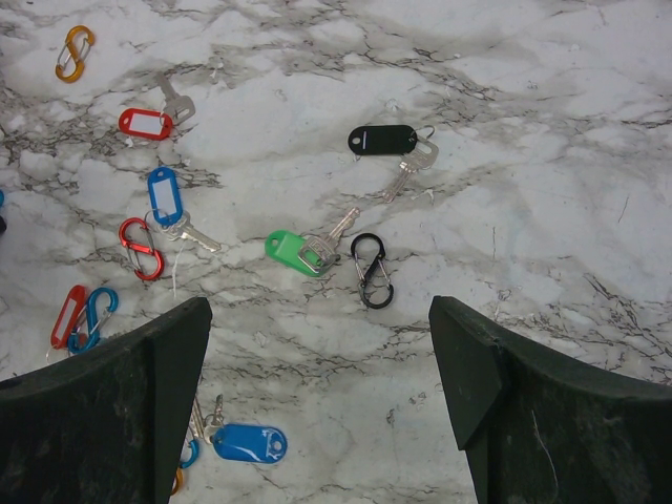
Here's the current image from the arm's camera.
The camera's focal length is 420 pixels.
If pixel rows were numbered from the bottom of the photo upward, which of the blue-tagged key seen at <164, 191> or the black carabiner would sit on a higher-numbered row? The blue-tagged key.
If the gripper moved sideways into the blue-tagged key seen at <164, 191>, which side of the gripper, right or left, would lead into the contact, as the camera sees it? Left.
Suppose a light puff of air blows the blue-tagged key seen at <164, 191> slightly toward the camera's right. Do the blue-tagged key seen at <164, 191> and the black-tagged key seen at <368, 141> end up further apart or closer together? Closer together.
